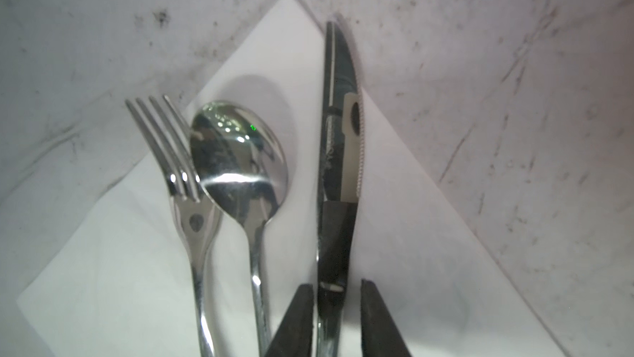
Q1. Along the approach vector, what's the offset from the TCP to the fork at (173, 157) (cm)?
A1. About 2.8 cm.

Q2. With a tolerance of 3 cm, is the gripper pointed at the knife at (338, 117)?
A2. No.

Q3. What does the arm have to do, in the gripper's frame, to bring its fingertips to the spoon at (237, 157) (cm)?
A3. Left by 3.1 cm, up by 5.2 cm, forward by 0.9 cm.

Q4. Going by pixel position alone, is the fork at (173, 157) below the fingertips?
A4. No.

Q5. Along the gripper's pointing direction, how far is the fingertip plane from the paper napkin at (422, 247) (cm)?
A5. About 0.5 cm.

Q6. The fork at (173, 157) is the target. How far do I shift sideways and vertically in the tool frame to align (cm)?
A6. Left by 6.5 cm, up by 4.3 cm.

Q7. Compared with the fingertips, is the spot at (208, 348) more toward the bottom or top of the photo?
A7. Bottom.

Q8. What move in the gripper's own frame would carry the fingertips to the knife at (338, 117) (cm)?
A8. Right by 0.3 cm, up by 6.1 cm, forward by 2.1 cm.

